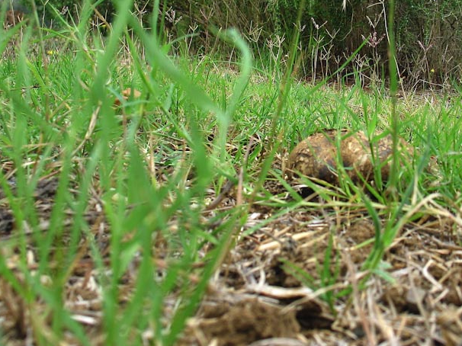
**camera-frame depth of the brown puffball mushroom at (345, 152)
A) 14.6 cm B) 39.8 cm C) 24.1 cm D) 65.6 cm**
D) 65.6 cm

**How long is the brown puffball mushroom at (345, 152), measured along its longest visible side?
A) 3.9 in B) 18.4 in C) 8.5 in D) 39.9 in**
A) 3.9 in

